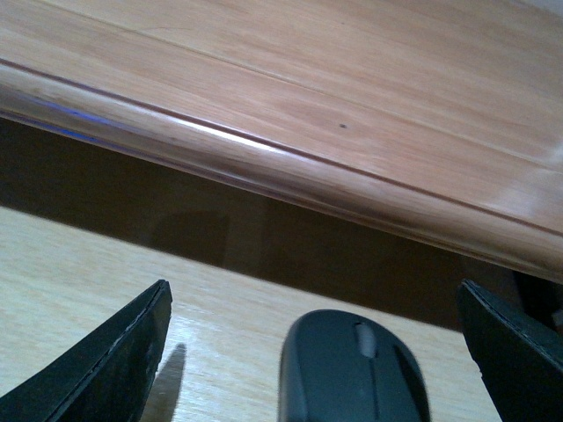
nearer of the worktop at pixel 265,168 and the pull-out shelf at pixel 80,273 = the worktop
less depth (pixel 279,361 vs the mouse at pixel 352,370) = the mouse at pixel 352,370
sensor-to-pixel 84,82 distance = 0.125 meters
pixel 545,345 depth (from camera) = 0.072 meters
viewer distance to pixel 308,44 = 0.193 meters
camera range to pixel 445,244 = 0.139 meters
